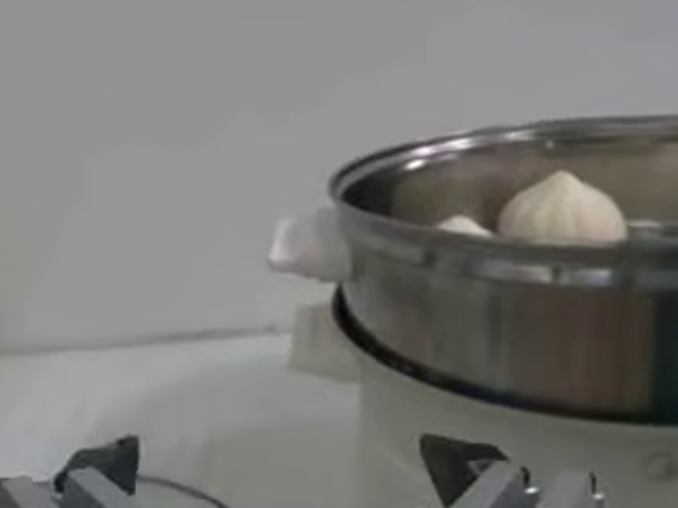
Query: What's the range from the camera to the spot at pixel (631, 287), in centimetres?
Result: 26.9 centimetres
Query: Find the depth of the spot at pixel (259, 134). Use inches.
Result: 27.5 inches
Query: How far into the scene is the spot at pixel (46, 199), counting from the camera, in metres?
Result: 0.703 metres
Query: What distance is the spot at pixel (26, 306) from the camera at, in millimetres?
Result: 734 millimetres
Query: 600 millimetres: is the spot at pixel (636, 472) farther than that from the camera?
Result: nope
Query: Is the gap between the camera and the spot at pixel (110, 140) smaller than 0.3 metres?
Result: nope
